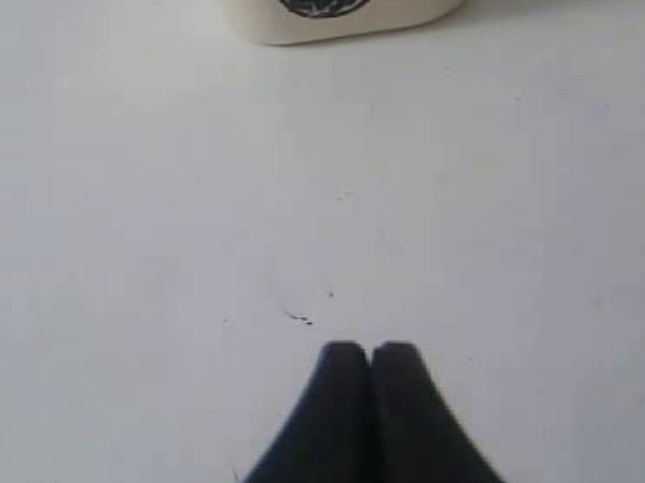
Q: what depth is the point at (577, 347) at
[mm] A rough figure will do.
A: 303 millimeters.
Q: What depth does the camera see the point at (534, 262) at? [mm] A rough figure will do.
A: 339 millimeters.
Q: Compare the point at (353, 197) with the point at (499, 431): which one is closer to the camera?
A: The point at (499, 431).
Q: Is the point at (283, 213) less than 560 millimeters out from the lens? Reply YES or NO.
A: YES.
